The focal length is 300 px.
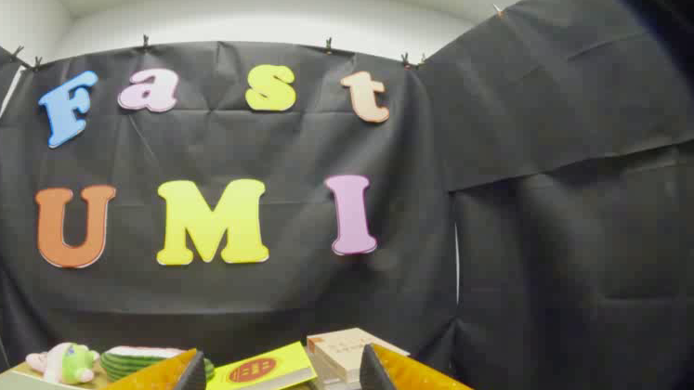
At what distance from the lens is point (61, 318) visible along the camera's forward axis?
60.5cm

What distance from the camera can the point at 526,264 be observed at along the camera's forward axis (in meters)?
0.898

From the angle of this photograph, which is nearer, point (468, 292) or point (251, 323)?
point (251, 323)

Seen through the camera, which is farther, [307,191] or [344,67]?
[344,67]

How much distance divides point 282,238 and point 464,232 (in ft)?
2.363

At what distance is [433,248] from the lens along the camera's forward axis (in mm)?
1162

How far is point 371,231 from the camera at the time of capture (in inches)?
44.22

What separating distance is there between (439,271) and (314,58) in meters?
1.203

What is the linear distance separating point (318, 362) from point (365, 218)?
2.025 feet

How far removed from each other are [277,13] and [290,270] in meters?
1.533

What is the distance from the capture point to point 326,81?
1.280 meters

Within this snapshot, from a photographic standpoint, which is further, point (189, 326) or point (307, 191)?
point (307, 191)

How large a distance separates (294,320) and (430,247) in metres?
0.607

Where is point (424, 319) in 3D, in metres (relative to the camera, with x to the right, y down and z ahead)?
(0.325, 0.539, 1.081)

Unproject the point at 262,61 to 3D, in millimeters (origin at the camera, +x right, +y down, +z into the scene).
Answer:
(-336, -700, 1215)

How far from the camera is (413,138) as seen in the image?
129.7cm

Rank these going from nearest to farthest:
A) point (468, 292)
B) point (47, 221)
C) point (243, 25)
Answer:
point (47, 221) → point (468, 292) → point (243, 25)

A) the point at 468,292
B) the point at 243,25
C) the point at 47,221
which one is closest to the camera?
the point at 47,221

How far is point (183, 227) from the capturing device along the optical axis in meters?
0.893

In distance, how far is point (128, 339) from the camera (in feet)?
2.274

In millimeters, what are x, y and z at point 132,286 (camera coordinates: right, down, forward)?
(-683, 324, 761)

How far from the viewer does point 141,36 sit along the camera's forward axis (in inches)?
43.36

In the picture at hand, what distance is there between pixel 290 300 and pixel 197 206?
1.579 feet
